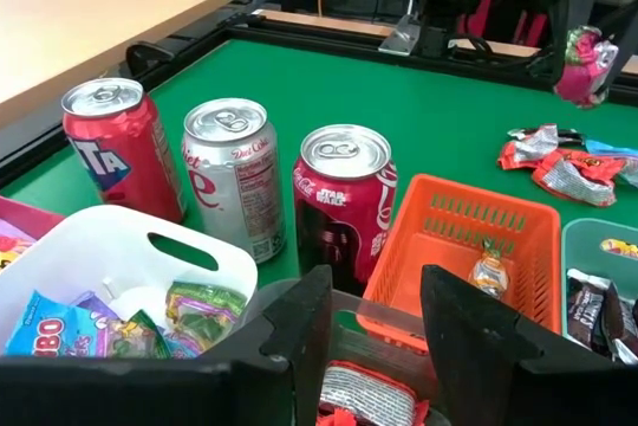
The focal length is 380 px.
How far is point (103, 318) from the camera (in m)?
0.225
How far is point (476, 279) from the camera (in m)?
0.284
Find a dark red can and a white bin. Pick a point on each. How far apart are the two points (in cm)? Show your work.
Dark red can: pixel (344, 169), depth ≈ 21.8 cm
White bin: pixel (97, 249), depth ≈ 26.0 cm
Offset across the image ≈ 17.4 cm
Depth offset = 26.0 - 21.8 = 4.2 cm
Distance = √(offset across the image² + depth offset²) = √(17.4² + 4.2²) = 17.9 cm
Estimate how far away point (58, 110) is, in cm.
47.5
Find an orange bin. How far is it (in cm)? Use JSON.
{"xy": [455, 213], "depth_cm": 32.3}
